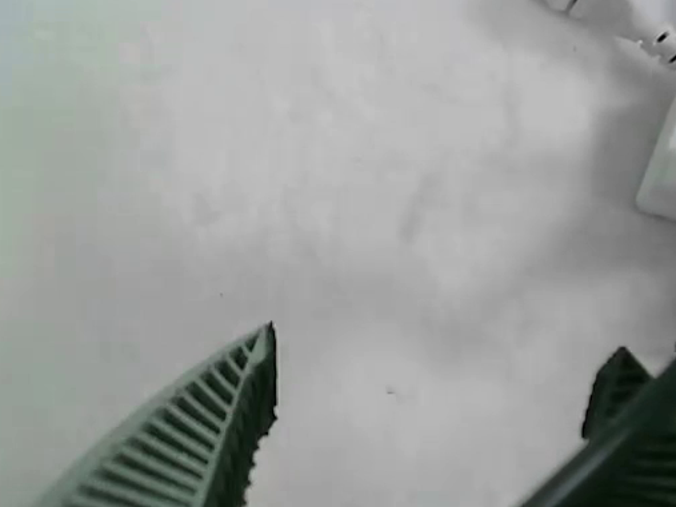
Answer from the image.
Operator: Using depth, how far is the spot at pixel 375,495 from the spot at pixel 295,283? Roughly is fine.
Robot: About 65 mm, straight-line.
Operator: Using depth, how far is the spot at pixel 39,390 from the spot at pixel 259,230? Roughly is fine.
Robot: About 84 mm, straight-line.
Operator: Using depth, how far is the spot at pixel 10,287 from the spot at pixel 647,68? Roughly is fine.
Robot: About 218 mm, straight-line.
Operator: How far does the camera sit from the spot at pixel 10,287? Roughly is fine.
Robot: Depth: 194 mm.
